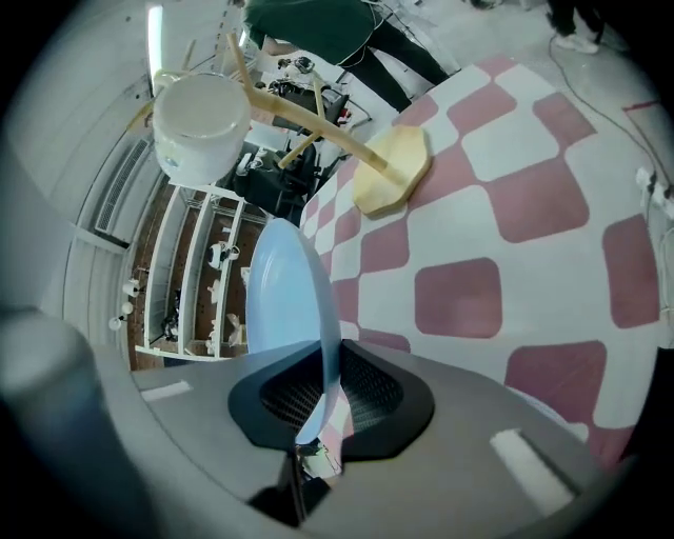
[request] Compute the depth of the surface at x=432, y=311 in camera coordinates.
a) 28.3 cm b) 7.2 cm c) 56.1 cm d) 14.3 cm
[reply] d
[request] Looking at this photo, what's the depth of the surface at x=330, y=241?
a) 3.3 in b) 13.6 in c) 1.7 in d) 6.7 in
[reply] b
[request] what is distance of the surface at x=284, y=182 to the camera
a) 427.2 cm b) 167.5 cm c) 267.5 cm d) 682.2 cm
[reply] b
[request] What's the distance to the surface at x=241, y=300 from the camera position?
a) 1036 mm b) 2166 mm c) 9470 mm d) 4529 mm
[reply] b
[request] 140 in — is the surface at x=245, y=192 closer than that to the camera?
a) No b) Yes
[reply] b
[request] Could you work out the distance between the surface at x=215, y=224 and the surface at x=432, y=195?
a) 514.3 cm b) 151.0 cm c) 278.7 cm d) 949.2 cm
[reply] c
